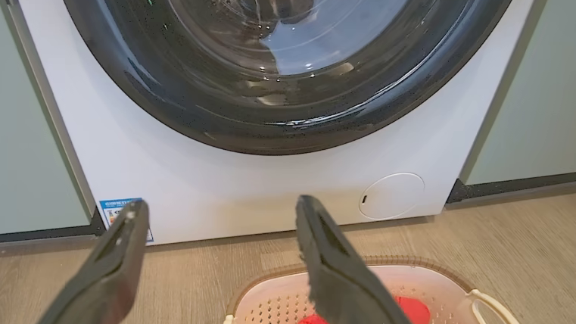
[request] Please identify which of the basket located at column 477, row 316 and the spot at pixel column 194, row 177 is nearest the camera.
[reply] The basket located at column 477, row 316
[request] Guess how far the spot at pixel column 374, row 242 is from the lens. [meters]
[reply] 0.707 m
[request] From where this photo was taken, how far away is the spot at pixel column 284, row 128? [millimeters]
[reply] 490 mm
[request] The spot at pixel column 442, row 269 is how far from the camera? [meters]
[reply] 0.472 m
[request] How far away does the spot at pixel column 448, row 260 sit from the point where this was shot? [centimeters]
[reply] 68.8 cm
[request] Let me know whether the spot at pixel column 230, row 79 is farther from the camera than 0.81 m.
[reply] No
